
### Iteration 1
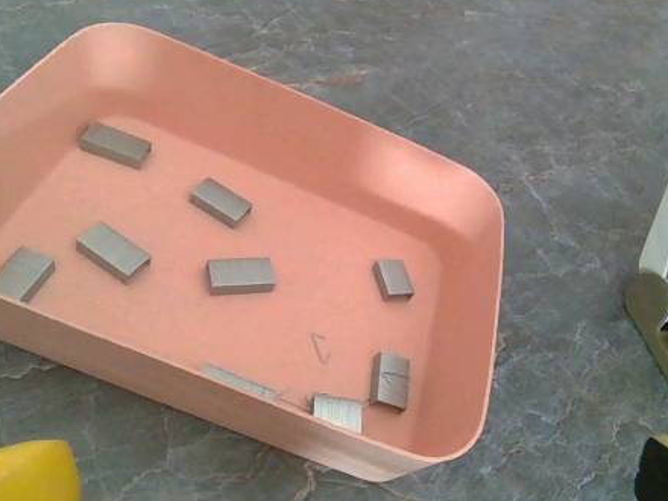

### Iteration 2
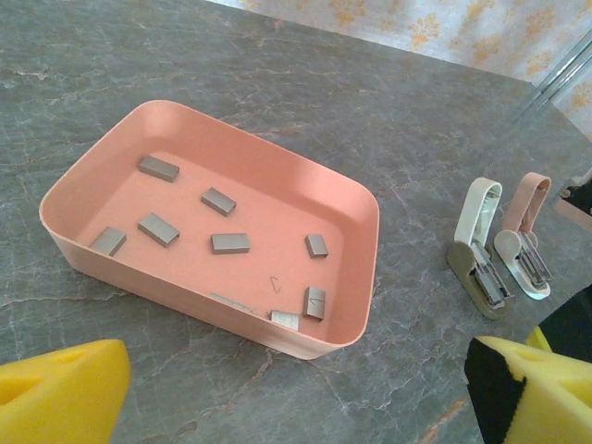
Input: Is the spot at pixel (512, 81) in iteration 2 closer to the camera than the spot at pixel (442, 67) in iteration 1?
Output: No
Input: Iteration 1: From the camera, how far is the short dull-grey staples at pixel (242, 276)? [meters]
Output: ~0.23 m

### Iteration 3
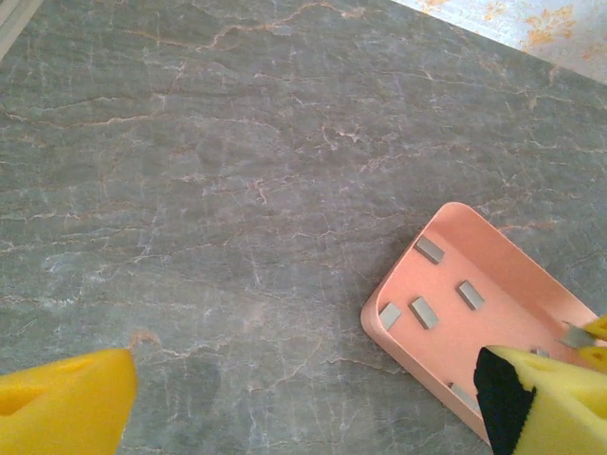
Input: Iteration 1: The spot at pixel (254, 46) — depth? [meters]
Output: ~0.33 m

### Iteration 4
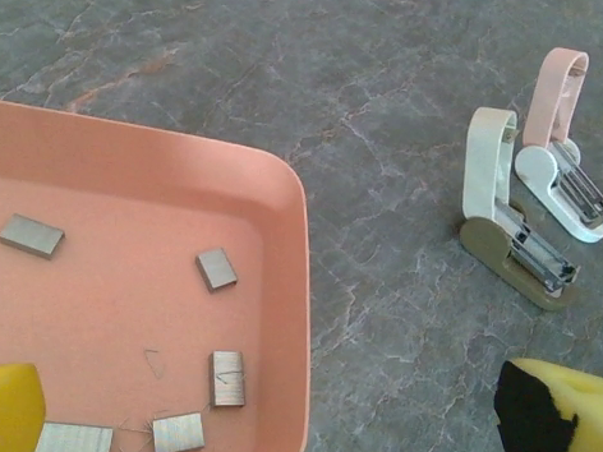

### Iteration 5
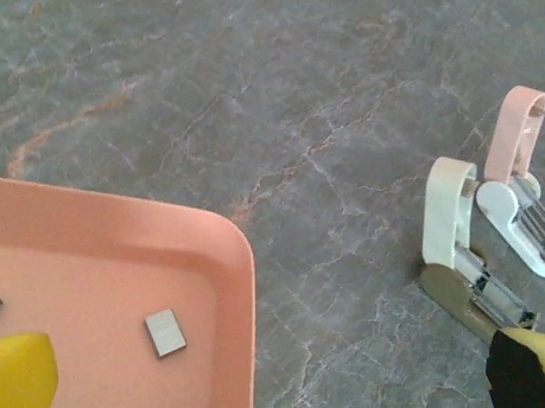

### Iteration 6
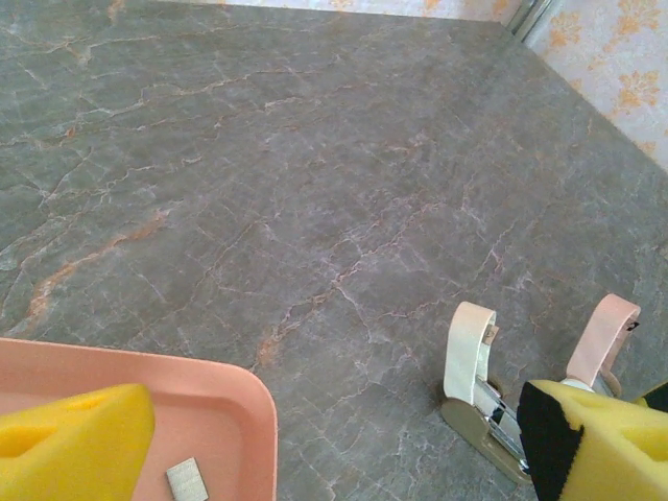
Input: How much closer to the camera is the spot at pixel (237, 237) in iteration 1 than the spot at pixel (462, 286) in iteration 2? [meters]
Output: 0.06 m
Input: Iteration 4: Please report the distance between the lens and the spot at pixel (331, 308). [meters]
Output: ~0.23 m
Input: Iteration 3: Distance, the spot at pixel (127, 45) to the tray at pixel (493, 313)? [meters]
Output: ~0.40 m
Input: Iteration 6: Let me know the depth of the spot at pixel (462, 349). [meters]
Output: ~0.19 m
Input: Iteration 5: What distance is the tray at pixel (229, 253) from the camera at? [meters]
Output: ~0.20 m
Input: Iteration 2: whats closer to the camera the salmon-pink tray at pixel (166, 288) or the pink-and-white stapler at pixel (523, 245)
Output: The salmon-pink tray
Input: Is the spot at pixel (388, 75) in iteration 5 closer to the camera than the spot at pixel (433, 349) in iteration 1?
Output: No
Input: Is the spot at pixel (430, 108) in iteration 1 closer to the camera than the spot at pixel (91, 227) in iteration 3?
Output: No
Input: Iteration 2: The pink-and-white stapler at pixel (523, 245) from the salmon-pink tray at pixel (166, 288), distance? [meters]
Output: ~0.31 m
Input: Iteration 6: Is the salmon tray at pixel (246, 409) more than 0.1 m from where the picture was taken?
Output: Yes
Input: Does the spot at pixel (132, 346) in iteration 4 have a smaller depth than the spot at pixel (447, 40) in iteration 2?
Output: Yes
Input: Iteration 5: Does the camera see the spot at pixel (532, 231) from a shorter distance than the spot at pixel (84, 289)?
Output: No
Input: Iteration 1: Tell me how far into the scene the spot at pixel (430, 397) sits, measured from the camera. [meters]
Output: ~0.22 m
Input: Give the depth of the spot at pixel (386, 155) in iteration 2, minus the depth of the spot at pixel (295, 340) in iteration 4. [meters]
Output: 0.20 m
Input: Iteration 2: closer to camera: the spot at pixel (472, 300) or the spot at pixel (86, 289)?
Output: The spot at pixel (86, 289)
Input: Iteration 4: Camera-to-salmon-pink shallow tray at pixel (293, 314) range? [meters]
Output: ~0.20 m
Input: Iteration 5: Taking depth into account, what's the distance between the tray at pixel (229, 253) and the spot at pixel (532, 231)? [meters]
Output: ~0.19 m
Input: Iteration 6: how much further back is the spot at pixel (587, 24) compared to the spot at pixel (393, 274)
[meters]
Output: ~0.31 m
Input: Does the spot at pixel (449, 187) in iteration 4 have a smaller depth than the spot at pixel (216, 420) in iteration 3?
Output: No
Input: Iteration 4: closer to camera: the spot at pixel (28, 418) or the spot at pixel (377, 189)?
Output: The spot at pixel (28, 418)
